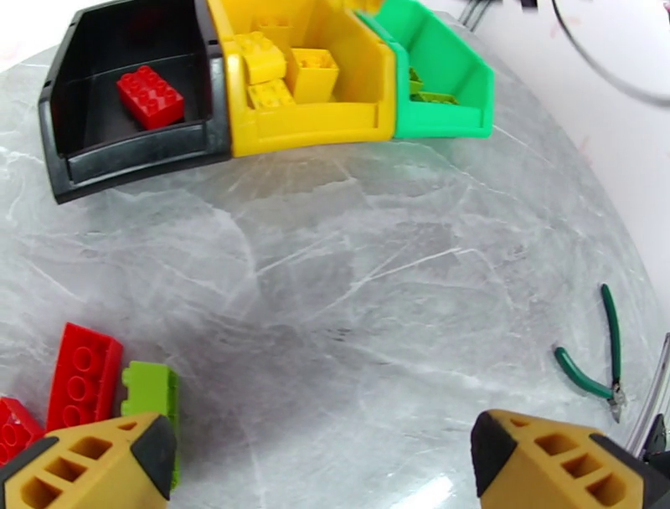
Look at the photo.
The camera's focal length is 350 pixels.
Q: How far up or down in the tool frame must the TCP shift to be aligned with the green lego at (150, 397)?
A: 3.3 centimeters down
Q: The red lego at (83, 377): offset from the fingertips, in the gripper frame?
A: 12.6 centimeters left; 3.1 centimeters down; 3.9 centimeters forward
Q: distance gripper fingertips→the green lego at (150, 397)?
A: 9.6 centimeters
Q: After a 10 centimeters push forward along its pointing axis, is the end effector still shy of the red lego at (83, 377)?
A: no
